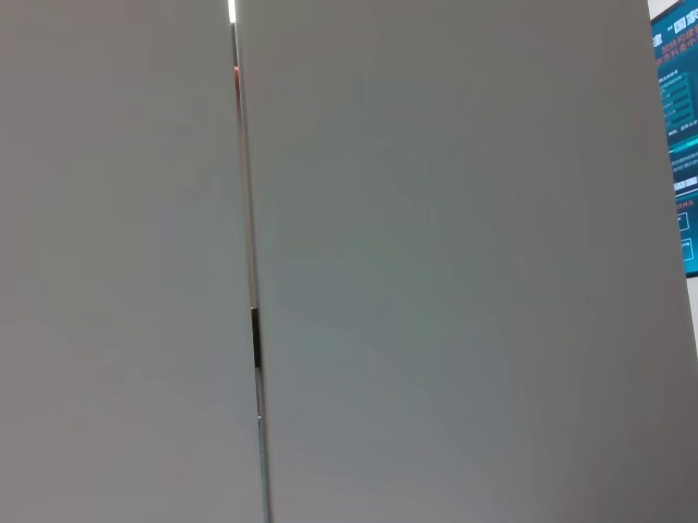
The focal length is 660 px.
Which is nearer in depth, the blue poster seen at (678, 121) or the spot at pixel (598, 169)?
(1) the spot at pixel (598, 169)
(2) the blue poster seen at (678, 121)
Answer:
1
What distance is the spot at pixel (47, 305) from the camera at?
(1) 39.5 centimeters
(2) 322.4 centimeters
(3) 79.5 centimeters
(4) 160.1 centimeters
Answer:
1
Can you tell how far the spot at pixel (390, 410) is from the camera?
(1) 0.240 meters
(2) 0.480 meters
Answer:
2
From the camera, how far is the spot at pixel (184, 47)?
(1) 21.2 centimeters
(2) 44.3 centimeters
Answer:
2
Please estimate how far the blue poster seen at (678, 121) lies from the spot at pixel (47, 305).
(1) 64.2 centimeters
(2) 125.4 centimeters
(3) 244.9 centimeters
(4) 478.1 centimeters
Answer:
4
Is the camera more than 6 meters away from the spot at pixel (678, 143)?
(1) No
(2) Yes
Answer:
1
